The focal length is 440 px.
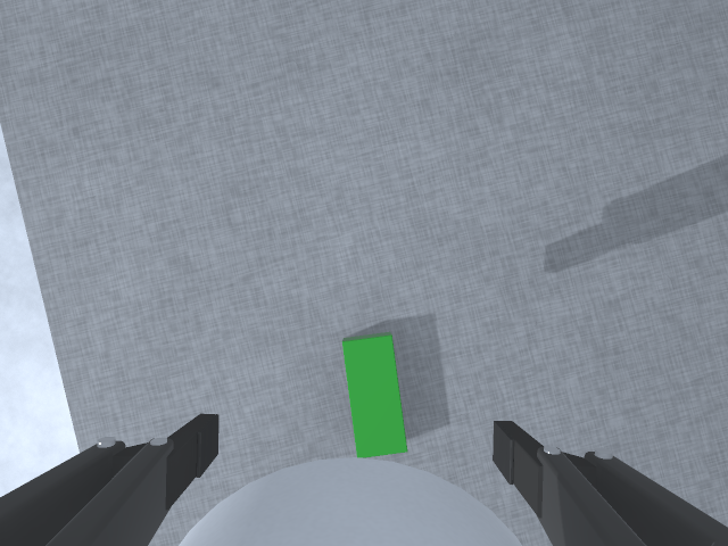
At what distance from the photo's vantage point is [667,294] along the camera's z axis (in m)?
0.277

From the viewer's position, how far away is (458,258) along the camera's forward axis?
0.277 m

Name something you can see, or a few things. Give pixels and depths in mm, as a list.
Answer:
- block (374, 395): 255 mm

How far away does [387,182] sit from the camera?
27.9 centimetres

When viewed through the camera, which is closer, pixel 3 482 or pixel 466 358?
pixel 466 358

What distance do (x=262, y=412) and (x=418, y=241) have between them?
0.143 metres

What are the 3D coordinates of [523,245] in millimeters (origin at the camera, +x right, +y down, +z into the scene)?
(100, -17, 278)

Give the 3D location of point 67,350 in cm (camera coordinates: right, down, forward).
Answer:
(-18.4, 4.8, 27.5)

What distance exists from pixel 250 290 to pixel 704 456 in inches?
11.77

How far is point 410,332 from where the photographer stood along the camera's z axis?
276 mm

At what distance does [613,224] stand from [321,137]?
0.630 feet

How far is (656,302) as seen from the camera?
0.277m

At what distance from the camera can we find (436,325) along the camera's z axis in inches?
10.85

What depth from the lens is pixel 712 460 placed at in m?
0.273

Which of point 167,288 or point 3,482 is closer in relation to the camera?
point 167,288

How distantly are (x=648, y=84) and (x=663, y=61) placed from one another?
1.8 centimetres

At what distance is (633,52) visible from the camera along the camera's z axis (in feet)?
0.926
